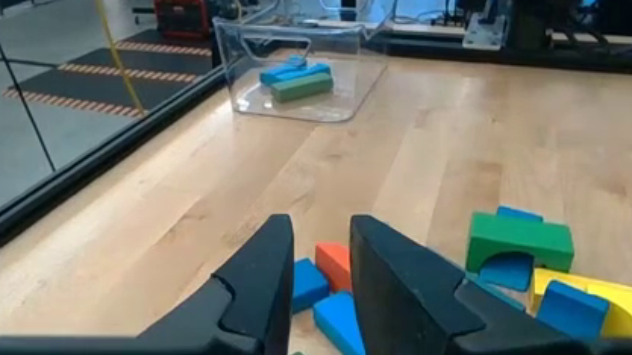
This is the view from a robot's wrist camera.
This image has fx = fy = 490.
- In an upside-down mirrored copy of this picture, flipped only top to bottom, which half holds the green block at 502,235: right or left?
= right
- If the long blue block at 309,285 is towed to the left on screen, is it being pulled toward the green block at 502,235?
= no
